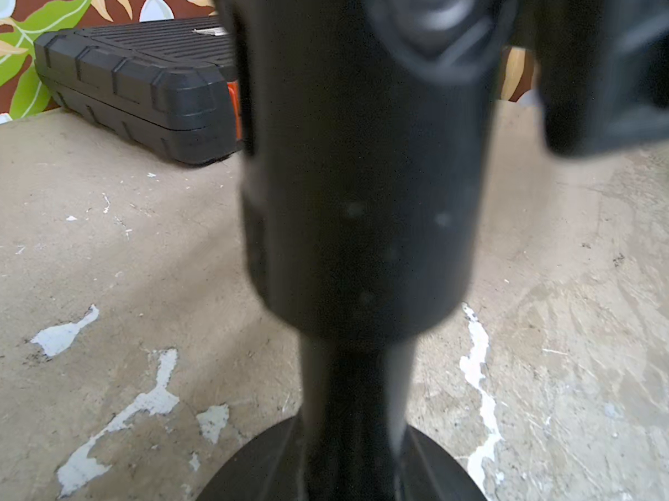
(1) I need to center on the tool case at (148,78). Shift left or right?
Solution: Left.
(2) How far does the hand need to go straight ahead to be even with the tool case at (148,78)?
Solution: Roughly 26.0 centimeters.
